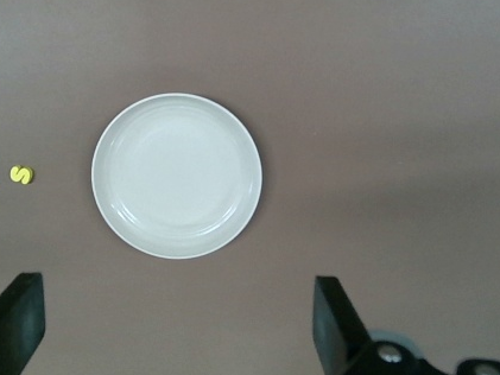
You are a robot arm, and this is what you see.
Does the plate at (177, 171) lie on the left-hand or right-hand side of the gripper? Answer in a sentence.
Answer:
To bring the tool in line with the plate at (177, 171), nudge it left.
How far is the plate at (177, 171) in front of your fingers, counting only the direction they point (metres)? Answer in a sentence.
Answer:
Ignoring sideways offset, the plate at (177, 171) is ahead of the fingertips along the gripper's axis by 0.389 m.
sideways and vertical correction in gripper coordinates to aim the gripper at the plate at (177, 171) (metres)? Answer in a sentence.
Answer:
The in-plane displacement from the gripper axis to the plate at (177, 171) amounts to 0.028 m to the left and 0.048 m down.
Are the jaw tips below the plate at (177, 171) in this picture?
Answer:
Yes.
